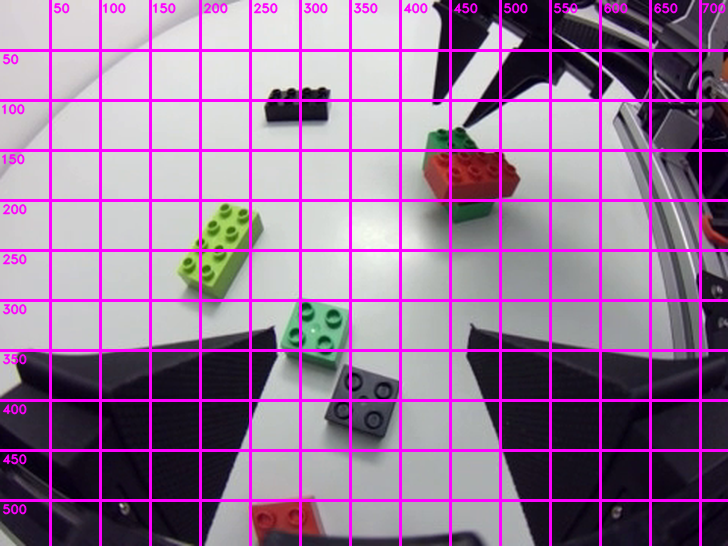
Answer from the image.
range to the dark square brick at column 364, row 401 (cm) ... 16.6
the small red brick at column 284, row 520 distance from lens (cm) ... 13.1
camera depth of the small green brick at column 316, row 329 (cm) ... 18.4
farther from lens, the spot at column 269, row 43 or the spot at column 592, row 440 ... spot at column 269, row 43
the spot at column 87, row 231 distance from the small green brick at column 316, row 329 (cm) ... 24.5
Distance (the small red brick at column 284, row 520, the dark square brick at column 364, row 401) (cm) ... 7.6
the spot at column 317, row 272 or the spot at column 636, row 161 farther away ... spot at column 636, row 161
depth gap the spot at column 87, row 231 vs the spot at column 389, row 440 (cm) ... 6.9
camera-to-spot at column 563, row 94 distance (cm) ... 37.3
